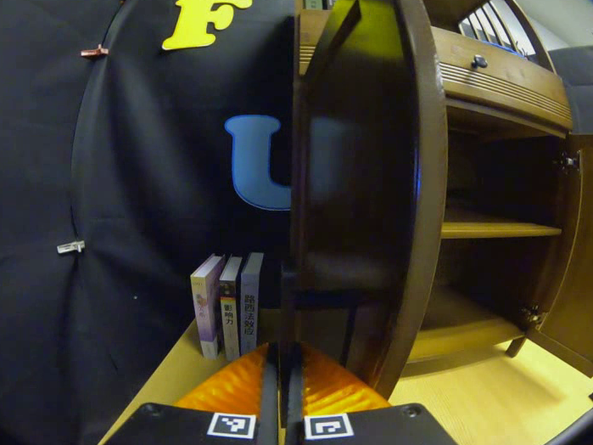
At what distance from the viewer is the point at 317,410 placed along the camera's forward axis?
70 mm

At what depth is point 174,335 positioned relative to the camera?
873 millimetres

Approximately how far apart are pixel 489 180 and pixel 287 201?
60.7 centimetres

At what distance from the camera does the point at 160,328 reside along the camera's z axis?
0.858 m

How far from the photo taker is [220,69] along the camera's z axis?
685mm

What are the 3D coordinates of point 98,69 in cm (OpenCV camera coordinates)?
(-66.6, -58.9, 59.2)

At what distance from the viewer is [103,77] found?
615 millimetres

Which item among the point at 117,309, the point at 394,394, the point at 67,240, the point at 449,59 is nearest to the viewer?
the point at 449,59

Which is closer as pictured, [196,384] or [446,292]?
[196,384]

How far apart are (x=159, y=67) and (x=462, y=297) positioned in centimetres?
125.4

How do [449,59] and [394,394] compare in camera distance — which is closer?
[449,59]

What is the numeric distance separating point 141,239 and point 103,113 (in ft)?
1.634

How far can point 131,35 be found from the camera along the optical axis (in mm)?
599

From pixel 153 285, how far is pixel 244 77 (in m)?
0.825

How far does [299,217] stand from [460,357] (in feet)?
2.027

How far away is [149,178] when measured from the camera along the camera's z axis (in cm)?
74.0

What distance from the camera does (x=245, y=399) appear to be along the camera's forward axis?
0.252ft

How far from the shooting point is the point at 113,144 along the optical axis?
69.1 cm

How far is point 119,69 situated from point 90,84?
0.116 meters

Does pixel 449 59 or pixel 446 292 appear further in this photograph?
pixel 446 292

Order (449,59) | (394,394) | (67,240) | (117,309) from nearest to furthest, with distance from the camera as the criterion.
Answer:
(449,59) → (394,394) → (67,240) → (117,309)

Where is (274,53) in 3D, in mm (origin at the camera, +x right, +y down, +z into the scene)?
(-62, -593, 686)

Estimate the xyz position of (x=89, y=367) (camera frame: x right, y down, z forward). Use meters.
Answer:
(-0.775, 0.636, 0.659)
